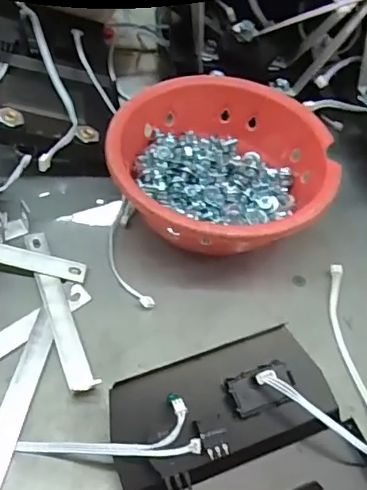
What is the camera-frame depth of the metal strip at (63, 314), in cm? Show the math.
Opposite edges: (26, 235), (86, 391)
True size parallel to the image plane ≈ 12.4 cm
Size in the image = √((86 - 26)² + (391 - 235)²) = 167 px
Focal length ≈ 520 px
Distance from the camera = focal length × true size / size in the image = 520 × 12.4 / 167 = 38.6 cm
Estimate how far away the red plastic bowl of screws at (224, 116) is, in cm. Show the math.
Opposite edges: (107, 167), (341, 167)
True size parallel to the image plane ≈ 19.2 cm
Size in the image = 341 - 107 = 234 px
Distance from the camera = focal length × true size / size in the image = 520 × 19.2 / 234 = 42.7 cm
